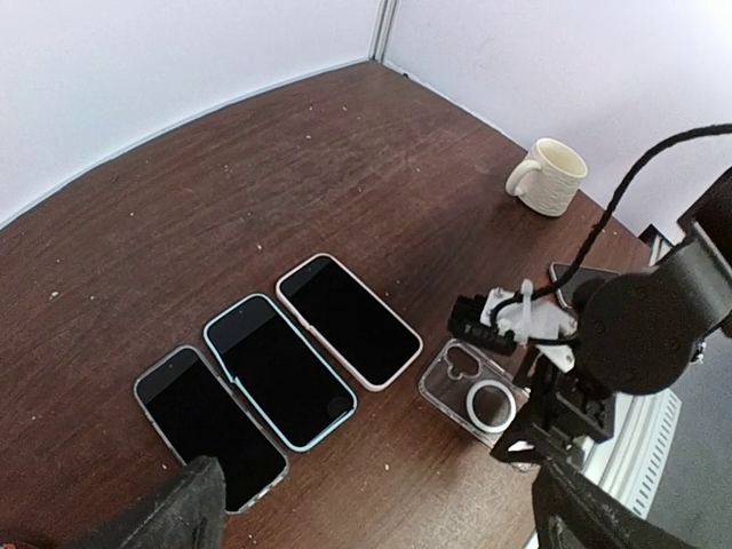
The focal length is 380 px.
Depth comparison of the spot at pixel (78, 96) and the spot at pixel (631, 261): the farther is the spot at pixel (631, 261).
The camera sees the spot at pixel (233, 14) at a depth of 18.8 in.
Of the spot at pixel (299, 148) and the spot at pixel (315, 514), the one in front from the camera's view is the spot at pixel (315, 514).
Seen from the camera, the spot at pixel (383, 388) lies at a depth of 13.8 in.
The estimated depth of the spot at pixel (259, 152) from the camera is 20.1 in.
